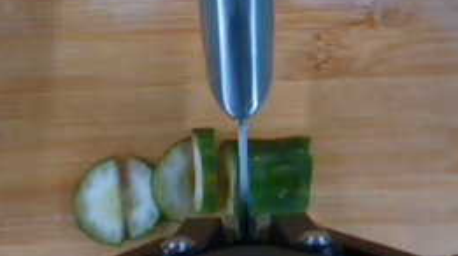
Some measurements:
- What's the cucumber at [97, 199]'s width (centimetres)? No need to be exact.
- 2 centimeters
- What depth would a depth sensor at the camera report for the cucumber at [97, 199] (centimetres)? No need to be exact.
- 31 centimeters
- Actual length of the cucumber at [97, 199], please. I need it in centimetres. No need to be exact.
- 3 centimeters
